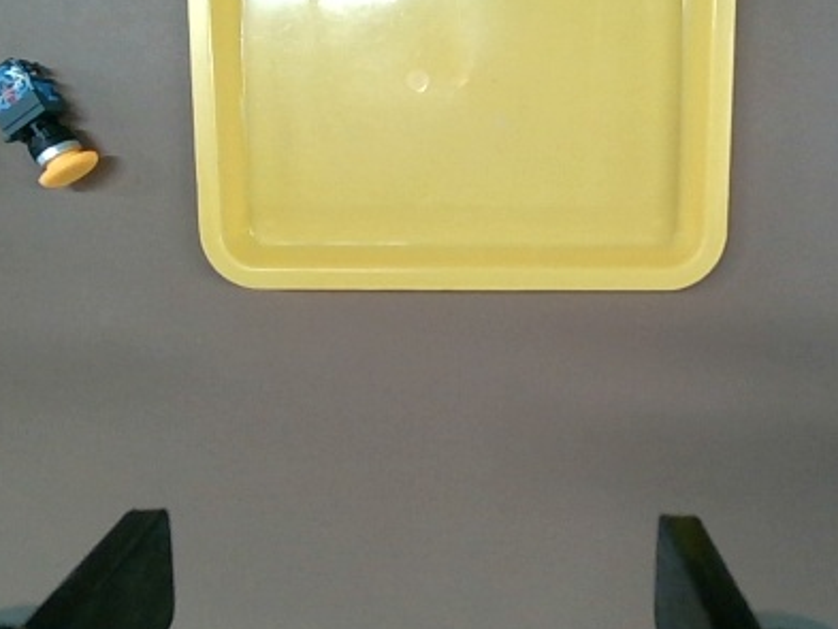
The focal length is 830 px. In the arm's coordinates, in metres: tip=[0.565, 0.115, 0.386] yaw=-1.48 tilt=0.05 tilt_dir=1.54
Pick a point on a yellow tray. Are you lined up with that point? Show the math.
Yellow tray: at (463, 54)
Going straight down, the gripper lands at: (484, 262)
Gap right in the picture ≈ -0.012 m
Gap up in the picture ≈ 0.134 m
Picture right, in the arm's axes = (cos(yaw), sin(yaw)) = (cos(-1.48), sin(-1.48)) = (0.091, -0.996)
Picture up, in the arm's axes = (-sin(yaw), cos(yaw)) = (0.996, 0.091)
Move = gap right * picture right + gap up * picture up = -0.012 * (0.091, -0.996) + 0.134 * (0.996, 0.091) = (0.132, 0.024) m
Goal = tip + move = (0.565, 0.115) + (0.132, 0.024) = (0.697, 0.139) m
Distance to move = sqrt(0.132^2 + 0.024^2) = 0.134 m
Lined up (within 0.02 m)? 0.134 >= 0.02, so no
